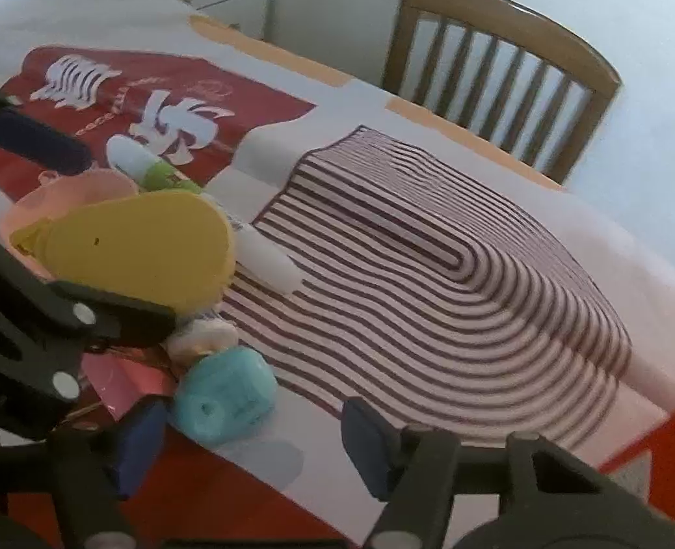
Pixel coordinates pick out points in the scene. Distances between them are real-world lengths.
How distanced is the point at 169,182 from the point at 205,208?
0.069 m

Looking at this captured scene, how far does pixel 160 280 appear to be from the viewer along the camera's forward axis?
16.0 cm

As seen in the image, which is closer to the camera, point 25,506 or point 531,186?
point 25,506

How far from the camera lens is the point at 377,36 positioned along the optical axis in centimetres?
97.1

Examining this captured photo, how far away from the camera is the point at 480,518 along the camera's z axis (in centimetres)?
16.6

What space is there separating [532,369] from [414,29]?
81.5 cm

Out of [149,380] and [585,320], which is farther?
[585,320]

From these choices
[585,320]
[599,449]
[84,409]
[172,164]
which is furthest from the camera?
[172,164]

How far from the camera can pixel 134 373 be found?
6.10 inches

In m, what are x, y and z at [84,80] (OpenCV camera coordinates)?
(-0.174, -0.142, 0.291)

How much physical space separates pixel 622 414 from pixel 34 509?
0.271 m

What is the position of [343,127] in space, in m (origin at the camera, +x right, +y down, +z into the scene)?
(0.007, -0.105, 0.338)

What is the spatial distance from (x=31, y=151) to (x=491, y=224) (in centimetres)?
25.6

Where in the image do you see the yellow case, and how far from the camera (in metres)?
(142,249), 0.165 metres

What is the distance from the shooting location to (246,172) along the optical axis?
0.270m

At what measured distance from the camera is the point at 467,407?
20.3 centimetres

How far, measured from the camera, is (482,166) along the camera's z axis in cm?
34.8

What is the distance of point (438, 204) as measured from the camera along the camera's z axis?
0.287 meters
